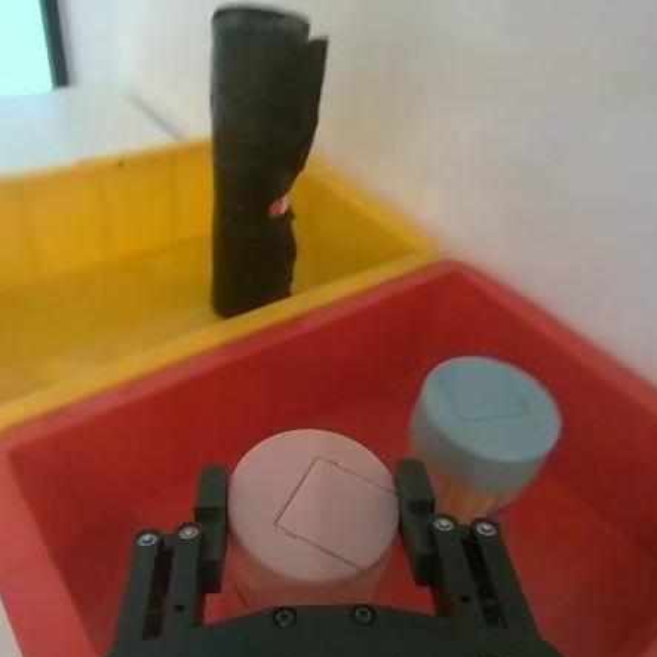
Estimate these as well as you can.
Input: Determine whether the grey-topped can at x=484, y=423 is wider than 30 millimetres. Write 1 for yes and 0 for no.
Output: 1
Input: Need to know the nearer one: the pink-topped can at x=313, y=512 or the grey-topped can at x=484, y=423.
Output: The pink-topped can.
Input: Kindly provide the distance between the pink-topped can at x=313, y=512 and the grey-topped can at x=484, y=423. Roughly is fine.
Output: About 7 centimetres.
